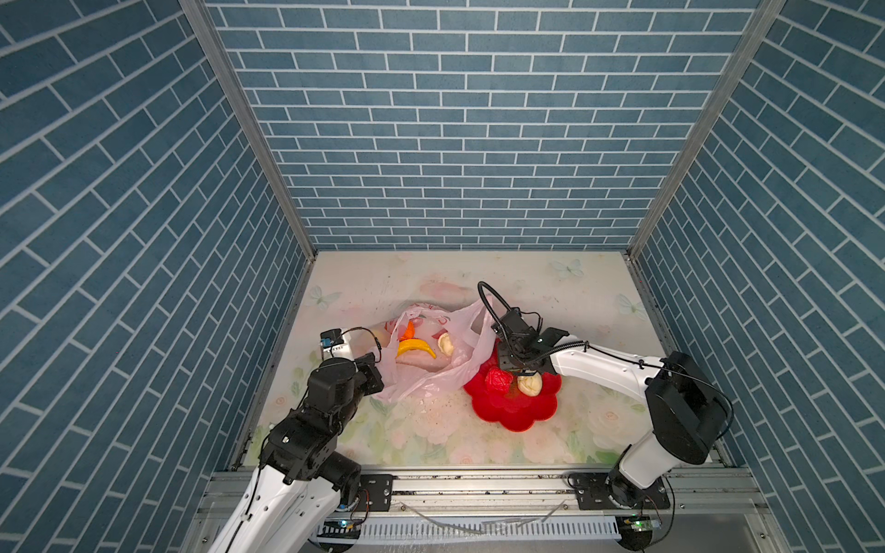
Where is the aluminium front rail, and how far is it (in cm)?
(368, 493), 74.5 cm
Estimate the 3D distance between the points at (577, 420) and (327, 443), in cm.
62.1
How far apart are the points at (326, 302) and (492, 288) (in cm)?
58.4
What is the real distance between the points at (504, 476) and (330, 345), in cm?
50.7
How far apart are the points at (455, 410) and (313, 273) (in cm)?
68.4
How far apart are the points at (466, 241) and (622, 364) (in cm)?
80.7
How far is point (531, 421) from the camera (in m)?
0.808
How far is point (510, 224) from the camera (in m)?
1.178
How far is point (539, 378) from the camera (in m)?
0.871
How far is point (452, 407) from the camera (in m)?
0.883
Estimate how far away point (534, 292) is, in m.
1.118
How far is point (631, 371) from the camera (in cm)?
50.6
